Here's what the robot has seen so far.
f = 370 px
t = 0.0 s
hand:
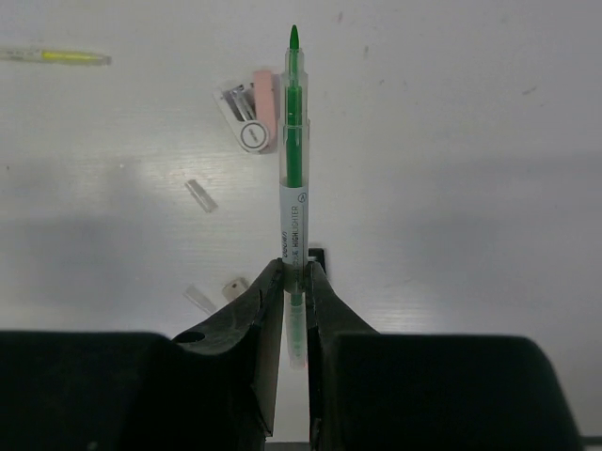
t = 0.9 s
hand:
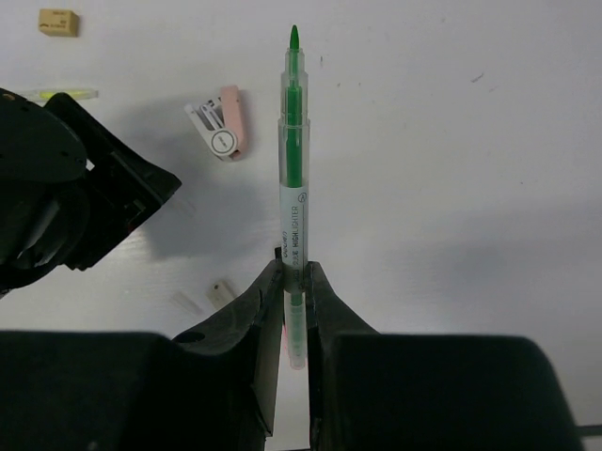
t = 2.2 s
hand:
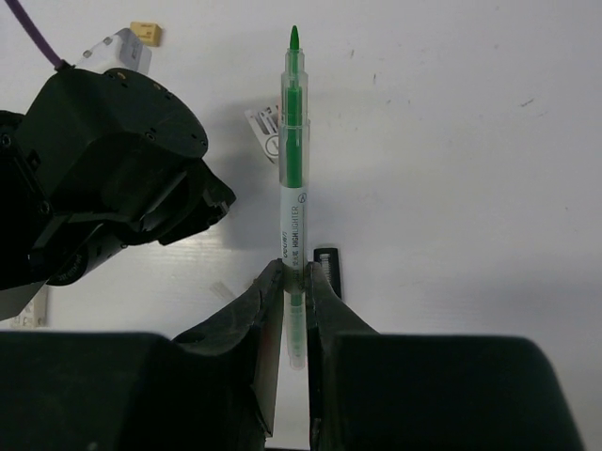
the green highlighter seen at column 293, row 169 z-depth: 117 mm.
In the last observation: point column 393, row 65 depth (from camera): 374 mm.
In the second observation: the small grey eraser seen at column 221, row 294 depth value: 349 mm.
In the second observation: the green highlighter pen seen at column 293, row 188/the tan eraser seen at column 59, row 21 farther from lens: The tan eraser.
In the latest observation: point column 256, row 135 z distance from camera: 392 mm.
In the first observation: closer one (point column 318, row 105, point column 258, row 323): Point column 258, row 323.
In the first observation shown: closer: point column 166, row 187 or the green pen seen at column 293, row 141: The green pen seen at column 293, row 141.
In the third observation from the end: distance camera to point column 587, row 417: 357 mm.
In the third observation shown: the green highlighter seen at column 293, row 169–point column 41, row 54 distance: 497 mm.
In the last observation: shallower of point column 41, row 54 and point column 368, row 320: Point column 368, row 320.
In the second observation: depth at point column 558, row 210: 338 mm.
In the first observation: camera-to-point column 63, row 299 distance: 351 mm.
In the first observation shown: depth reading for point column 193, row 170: 335 mm.
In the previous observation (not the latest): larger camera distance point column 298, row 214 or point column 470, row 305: Point column 470, row 305.
